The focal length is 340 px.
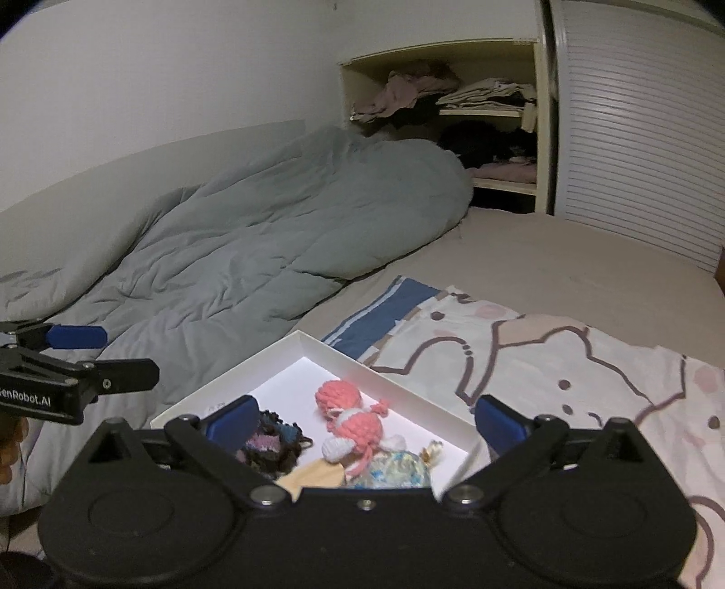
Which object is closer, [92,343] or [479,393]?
[92,343]

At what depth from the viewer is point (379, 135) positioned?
1.282 metres

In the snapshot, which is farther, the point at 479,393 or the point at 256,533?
the point at 479,393

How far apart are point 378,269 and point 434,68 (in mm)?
1031

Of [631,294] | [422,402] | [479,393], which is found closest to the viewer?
[422,402]

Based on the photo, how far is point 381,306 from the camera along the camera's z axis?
0.646m

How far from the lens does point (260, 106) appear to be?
3.134 ft

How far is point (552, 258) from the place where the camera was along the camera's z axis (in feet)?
2.475

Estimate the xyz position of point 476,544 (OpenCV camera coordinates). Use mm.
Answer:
(16, 35, 41)

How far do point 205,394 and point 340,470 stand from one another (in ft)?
0.714

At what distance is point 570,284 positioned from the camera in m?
0.647

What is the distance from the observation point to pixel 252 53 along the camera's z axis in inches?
33.10

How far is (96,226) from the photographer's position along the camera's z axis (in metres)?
0.635

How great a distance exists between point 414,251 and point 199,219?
1.809 ft

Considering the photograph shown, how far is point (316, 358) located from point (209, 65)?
0.984 m

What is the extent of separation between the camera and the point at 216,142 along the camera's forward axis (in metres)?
0.873

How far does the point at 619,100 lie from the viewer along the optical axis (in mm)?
648

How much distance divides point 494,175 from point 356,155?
1.629ft

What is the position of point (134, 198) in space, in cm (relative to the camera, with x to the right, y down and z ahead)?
(-64.7, -31.9, 71.9)

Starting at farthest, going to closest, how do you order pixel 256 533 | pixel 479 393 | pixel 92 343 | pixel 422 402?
pixel 479 393, pixel 422 402, pixel 92 343, pixel 256 533

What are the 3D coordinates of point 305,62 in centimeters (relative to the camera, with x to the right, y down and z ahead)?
(-25.0, -96.6, 101.1)

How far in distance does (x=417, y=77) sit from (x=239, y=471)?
146.3 centimetres

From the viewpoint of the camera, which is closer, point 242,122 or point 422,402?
point 422,402
